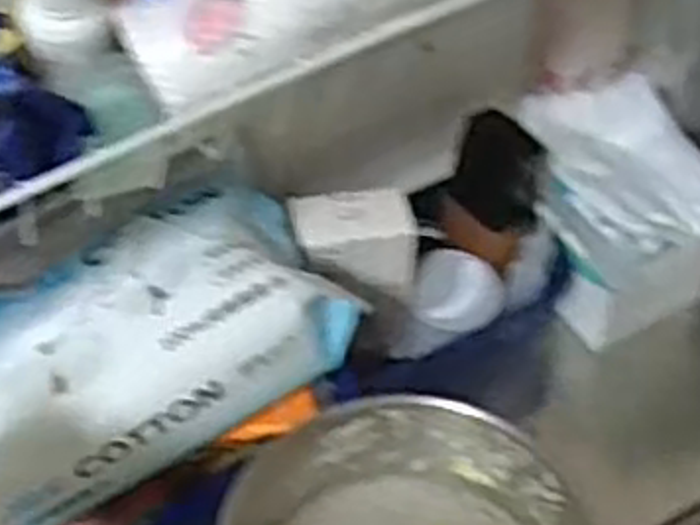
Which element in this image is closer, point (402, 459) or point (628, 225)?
point (402, 459)

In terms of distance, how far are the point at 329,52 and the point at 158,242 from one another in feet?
0.579

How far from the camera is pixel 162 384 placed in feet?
1.858

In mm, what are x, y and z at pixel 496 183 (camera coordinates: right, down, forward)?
(86, -46, 744)

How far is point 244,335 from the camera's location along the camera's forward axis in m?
0.573

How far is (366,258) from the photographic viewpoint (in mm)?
685

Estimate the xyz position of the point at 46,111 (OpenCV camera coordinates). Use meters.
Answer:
(-0.108, -0.054, 0.436)

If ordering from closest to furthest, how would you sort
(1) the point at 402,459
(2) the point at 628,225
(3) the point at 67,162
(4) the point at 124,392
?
(3) the point at 67,162, (4) the point at 124,392, (1) the point at 402,459, (2) the point at 628,225

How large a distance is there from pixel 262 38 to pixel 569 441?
779 mm

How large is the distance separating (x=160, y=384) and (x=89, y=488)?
0.193 ft

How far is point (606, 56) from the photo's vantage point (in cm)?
76.9

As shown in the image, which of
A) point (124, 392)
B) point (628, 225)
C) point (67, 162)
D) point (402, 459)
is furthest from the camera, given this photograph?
point (628, 225)

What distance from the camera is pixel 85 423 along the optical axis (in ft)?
1.845

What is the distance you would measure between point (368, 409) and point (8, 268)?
0.625 ft

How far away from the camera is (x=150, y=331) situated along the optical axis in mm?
571

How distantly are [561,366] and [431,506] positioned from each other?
7.80 inches

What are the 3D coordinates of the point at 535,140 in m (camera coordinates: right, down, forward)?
(0.107, -0.070, 0.728)

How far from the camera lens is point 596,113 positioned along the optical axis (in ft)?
2.569

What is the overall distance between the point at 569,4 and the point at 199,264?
29.7 centimetres

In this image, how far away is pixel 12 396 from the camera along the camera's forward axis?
57.2 cm

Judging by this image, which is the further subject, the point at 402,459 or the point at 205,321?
the point at 402,459

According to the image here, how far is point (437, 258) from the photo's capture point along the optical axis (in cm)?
73.3
